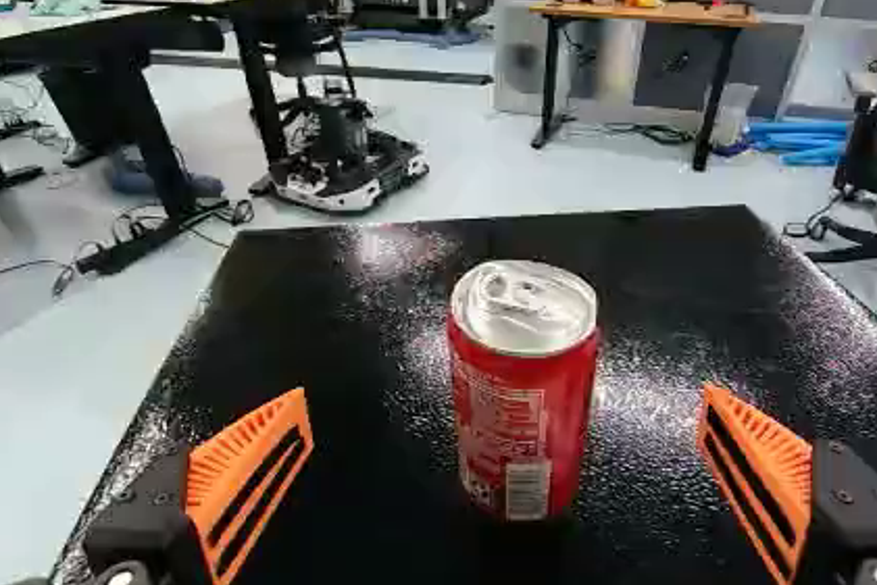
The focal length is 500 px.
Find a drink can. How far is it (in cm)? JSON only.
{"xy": [521, 409], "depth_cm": 17.5}
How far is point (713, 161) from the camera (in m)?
2.70
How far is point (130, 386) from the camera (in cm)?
134.2
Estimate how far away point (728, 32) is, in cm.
238.4
